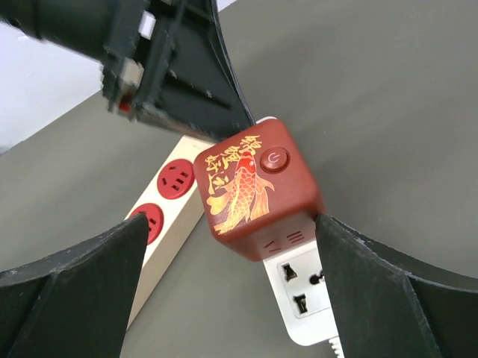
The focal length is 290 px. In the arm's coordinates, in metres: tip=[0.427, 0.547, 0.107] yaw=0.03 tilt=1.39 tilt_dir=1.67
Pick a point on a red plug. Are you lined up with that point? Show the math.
Red plug: at (259, 190)
Where the gripper would land if it went straight down: (231, 221)
Error right in the picture ≈ 0.018 m
Error up in the picture ≈ 0.008 m
Picture right, in the arm's axes = (cos(yaw), sin(yaw)) = (cos(0.03), sin(0.03)) = (1.000, 0.030)
Picture up, in the arm's axes = (-sin(yaw), cos(yaw)) = (-0.030, 1.000)
Move = error right · picture right + error up · picture up = 0.018 · (1.000, 0.030) + 0.008 · (-0.030, 1.000) = (0.018, 0.009) m
Goal = tip + move = (0.427, 0.547) + (0.018, 0.009) = (0.445, 0.556) m
Distance to move = √(0.018² + 0.009²) = 0.02012 m
Lined up (within 0.02 m)? 0.02012 ≥ 0.02, so no
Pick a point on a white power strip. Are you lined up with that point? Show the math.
White power strip: at (181, 214)
Where the gripper would land if it went straight down: (231, 221)
Error right in the picture ≈ -0.065 m
Error up in the picture ≈ 0.036 m
Picture right, in the arm's axes = (cos(yaw), sin(yaw)) = (cos(0.03), sin(0.03)) = (1.000, 0.030)
Picture up, in the arm's axes = (-sin(yaw), cos(yaw)) = (-0.030, 1.000)
Move = error right · picture right + error up · picture up = -0.065 · (1.000, 0.030) + 0.036 · (-0.030, 1.000) = (-0.066, 0.034) m
Goal = tip + move = (0.427, 0.547) + (-0.066, 0.034) = (0.361, 0.581) m
Distance to move = √((-0.066)² + 0.034²) = 0.074 m
Lined up (within 0.02 m)? 0.074 ≥ 0.02, so no
